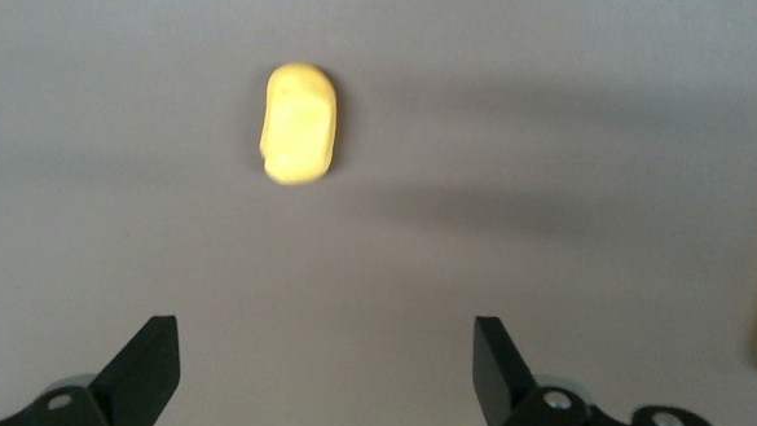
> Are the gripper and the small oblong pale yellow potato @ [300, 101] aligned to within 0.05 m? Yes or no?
No
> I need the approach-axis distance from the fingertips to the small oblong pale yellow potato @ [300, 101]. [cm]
Around 21.3 cm forward.
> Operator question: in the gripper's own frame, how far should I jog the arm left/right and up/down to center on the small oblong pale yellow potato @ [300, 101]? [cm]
It's 3.2 cm left and 8.6 cm up.
